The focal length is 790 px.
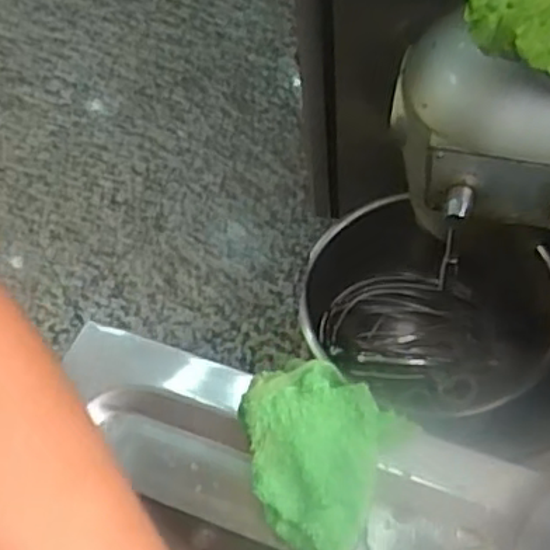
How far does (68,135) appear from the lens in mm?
1765

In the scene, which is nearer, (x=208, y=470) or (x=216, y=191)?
(x=208, y=470)

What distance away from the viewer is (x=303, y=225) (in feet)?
5.146

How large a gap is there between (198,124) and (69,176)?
0.297m

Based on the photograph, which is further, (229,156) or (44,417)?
(229,156)

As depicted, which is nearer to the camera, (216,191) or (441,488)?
(441,488)

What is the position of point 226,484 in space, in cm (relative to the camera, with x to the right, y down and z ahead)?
(-3.1, 13.5, 50.8)

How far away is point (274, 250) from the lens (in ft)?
5.122

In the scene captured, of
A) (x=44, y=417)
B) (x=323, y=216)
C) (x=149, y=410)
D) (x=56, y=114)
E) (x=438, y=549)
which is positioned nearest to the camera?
(x=44, y=417)

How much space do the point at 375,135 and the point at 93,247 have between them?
605mm

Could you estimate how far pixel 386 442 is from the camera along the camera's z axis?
50.2cm

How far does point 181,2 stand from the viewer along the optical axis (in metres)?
1.948

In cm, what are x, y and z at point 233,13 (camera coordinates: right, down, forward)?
(-9.7, -62.2, 192.4)

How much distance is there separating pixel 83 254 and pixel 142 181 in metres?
0.199

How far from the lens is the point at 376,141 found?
59.26 inches

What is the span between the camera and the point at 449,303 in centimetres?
123.5

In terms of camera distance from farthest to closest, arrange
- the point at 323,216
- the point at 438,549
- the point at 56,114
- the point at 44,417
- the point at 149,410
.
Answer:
the point at 56,114 > the point at 323,216 > the point at 149,410 > the point at 438,549 > the point at 44,417

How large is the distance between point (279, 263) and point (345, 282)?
0.329 meters

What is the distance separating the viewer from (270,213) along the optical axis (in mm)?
1596

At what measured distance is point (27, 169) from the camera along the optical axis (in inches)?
69.26

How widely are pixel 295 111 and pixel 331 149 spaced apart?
7.42 inches

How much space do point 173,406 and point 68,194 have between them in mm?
1245

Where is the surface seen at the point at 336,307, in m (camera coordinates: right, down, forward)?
(0.095, 0.052, 1.225)
